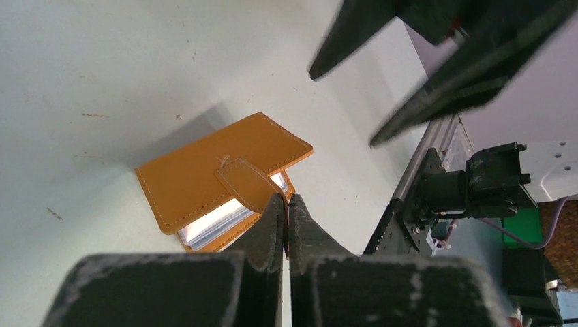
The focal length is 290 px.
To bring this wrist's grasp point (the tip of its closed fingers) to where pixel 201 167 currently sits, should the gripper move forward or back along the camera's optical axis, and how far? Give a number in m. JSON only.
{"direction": "forward", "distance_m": 0.039}

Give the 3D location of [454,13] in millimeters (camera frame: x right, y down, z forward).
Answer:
(95, -88, 168)

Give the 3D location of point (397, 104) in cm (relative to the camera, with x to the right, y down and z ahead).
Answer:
(18.1, -10.2, 49.4)

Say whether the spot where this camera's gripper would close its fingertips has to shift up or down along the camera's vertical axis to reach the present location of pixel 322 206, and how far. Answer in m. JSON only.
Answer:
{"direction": "down", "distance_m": 0.029}

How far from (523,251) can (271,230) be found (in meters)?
0.842

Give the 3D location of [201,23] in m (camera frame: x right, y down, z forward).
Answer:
(-0.081, -0.128, 0.265)

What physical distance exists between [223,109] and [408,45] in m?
0.463

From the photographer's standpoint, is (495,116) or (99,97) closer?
(99,97)

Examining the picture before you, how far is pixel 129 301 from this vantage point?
3.0cm

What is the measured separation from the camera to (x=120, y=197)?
19.8 cm

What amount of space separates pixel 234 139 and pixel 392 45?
16.89 inches

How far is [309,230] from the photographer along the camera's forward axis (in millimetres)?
94

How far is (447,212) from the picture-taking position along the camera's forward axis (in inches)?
18.02

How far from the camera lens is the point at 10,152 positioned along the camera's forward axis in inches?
6.49

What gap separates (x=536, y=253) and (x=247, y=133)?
2.590 feet

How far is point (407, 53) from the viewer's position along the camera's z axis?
0.562 metres

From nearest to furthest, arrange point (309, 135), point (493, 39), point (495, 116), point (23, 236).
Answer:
point (493, 39) < point (23, 236) < point (309, 135) < point (495, 116)

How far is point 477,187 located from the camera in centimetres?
39.7

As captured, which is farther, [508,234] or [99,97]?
[508,234]

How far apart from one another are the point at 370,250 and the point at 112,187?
0.300 meters

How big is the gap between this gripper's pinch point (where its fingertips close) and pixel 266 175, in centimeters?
2.4

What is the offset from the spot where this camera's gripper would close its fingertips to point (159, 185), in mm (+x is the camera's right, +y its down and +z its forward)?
(-80, -5, 31)

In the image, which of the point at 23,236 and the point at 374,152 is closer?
the point at 23,236

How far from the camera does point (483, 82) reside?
0.498 feet

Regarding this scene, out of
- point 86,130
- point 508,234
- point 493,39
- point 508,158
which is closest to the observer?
point 493,39

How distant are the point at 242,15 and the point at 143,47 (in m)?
0.117

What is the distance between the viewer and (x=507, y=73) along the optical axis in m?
0.151
